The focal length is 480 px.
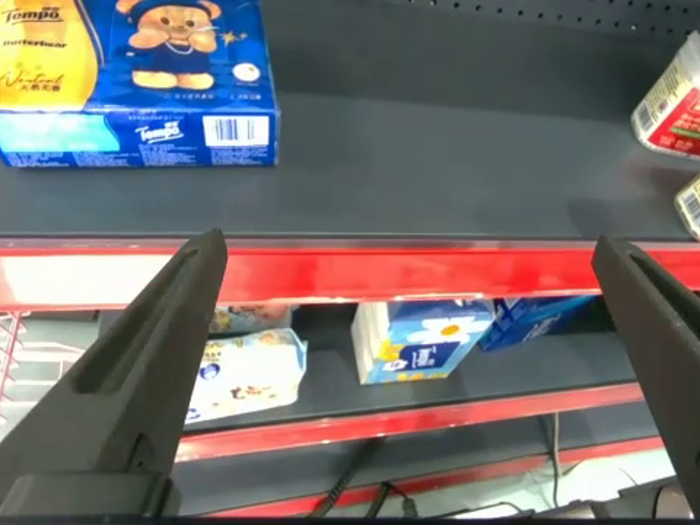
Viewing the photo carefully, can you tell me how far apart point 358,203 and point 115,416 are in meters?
0.263

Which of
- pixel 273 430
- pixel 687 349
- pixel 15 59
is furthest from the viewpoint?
pixel 273 430

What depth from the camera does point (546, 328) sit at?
751 mm

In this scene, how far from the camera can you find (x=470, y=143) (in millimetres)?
383

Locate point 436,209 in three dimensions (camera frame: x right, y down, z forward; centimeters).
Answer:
(6.1, -3.8, 33.5)

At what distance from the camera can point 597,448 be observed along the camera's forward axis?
1.095 m

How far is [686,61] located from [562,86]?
10.4cm

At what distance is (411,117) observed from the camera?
0.387 metres

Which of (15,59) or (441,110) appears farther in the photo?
(441,110)

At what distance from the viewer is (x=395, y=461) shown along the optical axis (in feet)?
3.191

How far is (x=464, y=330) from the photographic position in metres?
0.572

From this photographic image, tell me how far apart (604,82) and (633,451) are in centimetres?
106.0

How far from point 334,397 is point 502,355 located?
27.9 centimetres

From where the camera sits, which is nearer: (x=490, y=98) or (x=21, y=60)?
(x=21, y=60)

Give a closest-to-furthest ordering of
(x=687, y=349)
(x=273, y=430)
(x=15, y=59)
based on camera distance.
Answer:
(x=687, y=349) < (x=15, y=59) < (x=273, y=430)

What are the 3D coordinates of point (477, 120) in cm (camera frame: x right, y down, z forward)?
(10.8, -12.1, 40.1)

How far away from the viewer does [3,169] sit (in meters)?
0.297

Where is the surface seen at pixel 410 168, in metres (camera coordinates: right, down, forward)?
(0.045, -0.070, 0.354)

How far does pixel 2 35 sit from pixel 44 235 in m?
0.119

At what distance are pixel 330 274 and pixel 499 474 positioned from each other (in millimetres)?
939

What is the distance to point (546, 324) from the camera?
728mm

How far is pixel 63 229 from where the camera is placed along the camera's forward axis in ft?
0.922

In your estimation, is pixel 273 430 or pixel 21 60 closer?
pixel 21 60
